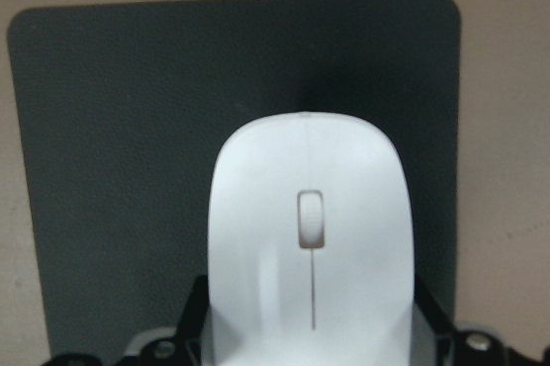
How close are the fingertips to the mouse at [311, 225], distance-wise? It's 0.037m.
